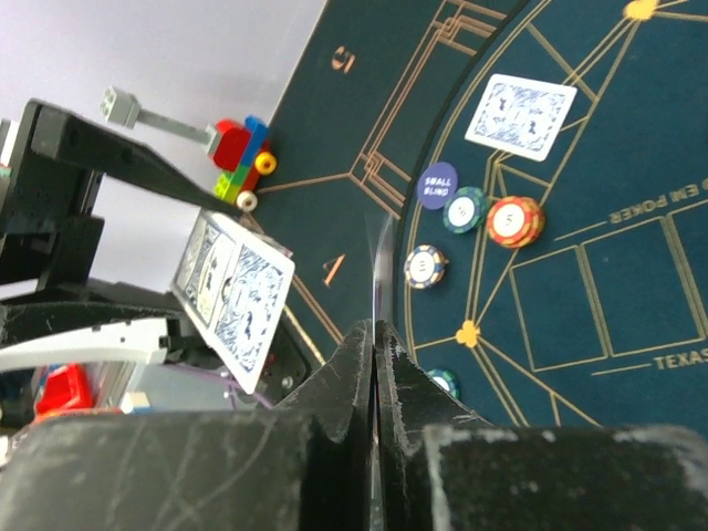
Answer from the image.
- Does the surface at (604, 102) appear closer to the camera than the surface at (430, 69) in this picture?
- yes
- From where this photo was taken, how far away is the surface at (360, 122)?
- 0.583 m
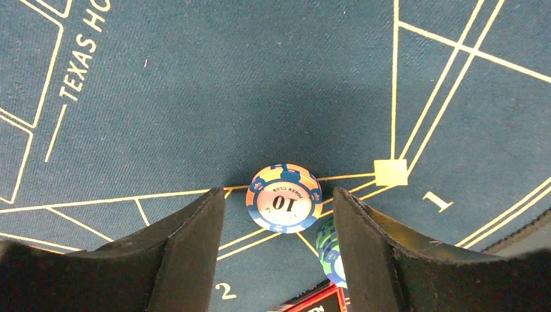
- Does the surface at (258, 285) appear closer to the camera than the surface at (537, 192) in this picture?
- no
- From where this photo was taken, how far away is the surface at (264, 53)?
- 0.120 m
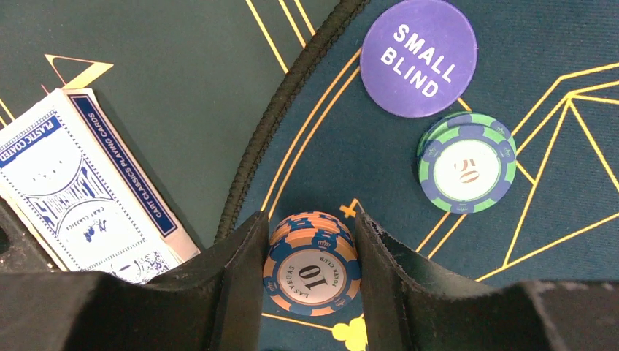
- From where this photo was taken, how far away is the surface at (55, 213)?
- 0.169 m
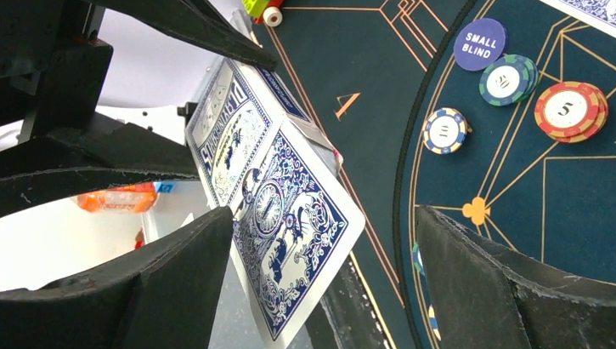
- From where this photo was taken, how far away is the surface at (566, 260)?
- 0.266 m
